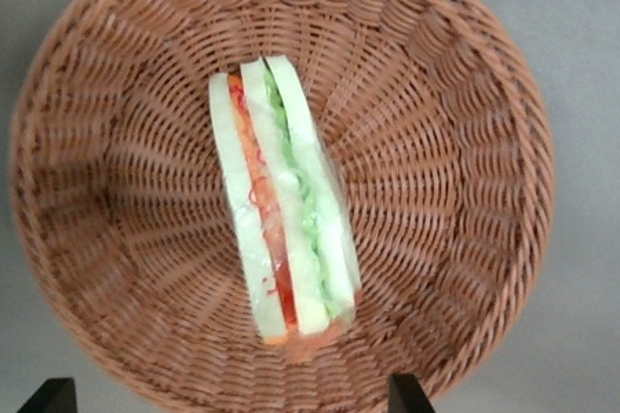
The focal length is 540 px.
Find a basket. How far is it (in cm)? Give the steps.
Location: (94, 116)
Opposite edges: (39, 282), (526, 67)
Size in pixels = √((526 - 39)² + (282 - 67)²) = 532 px
Physical size ≈ 28.7 cm
Distance = focal length × physical size / size in pixels = 540 × 28.7 / 532 = 29.1 cm
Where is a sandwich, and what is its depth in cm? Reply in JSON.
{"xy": [277, 215], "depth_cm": 23.6}
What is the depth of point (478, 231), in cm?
31.0
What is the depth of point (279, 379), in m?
0.344
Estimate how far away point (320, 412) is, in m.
0.328
